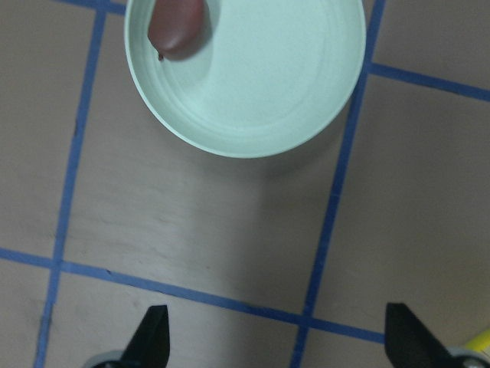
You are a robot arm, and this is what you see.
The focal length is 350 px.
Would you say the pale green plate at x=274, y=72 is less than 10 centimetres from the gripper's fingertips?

No.

